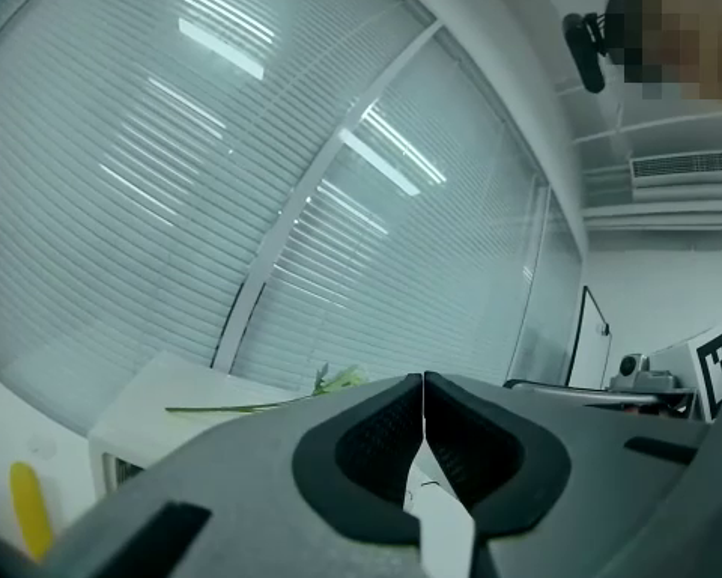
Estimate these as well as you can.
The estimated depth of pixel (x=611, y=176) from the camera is 1.317 meters.
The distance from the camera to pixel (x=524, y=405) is 0.062 meters.
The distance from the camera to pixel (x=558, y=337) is 1.272 meters.
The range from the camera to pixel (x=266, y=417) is 0.073 meters.
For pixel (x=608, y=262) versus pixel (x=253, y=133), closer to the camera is pixel (x=253, y=133).
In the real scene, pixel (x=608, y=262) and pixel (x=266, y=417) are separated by 2.772 meters, point to point.
